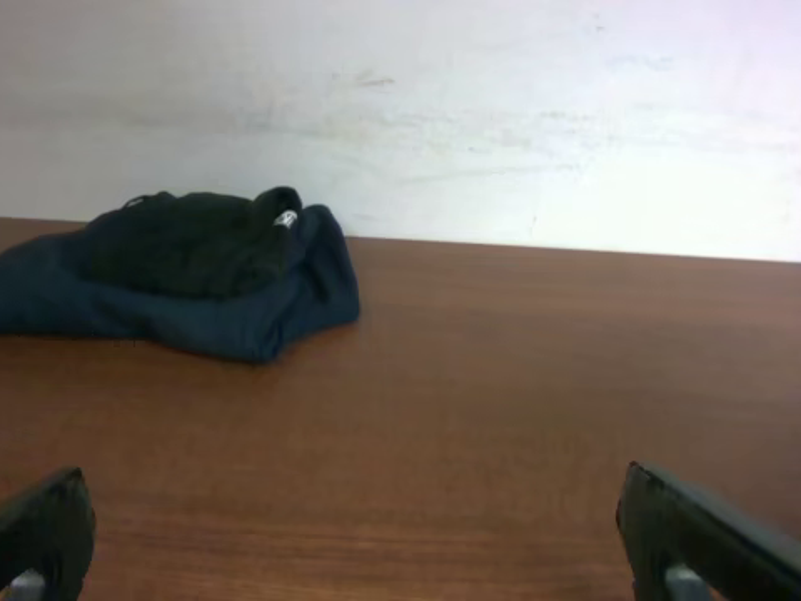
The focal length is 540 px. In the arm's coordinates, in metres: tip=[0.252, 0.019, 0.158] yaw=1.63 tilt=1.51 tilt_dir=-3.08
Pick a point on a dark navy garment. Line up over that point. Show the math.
Dark navy garment: pixel (27, 297)
Where the gripper would land: below the image
Gap right in the image ≈ -0.251 m
Gap up in the image ≈ 0.291 m
Image right, in the arm's axes = (cos(yaw), sin(yaw)) = (cos(1.63), sin(1.63)) = (-0.059, 0.998)
Image up, in the arm's axes = (-sin(yaw), cos(yaw)) = (-0.998, -0.059)
Move = gap right × image right + gap up × image up = -0.251 × (-0.059, 0.998) + 0.291 × (-0.998, -0.059) = (-0.276, -0.268) m
New position = tip + move = (0.252, 0.019) + (-0.276, -0.268) = (-0.024, -0.249) m
Distance to move = √((-0.276)² + (-0.268)²) = 0.385 m
Already lined up (within 0.02 m)? 0.385 ≥ 0.02, so no
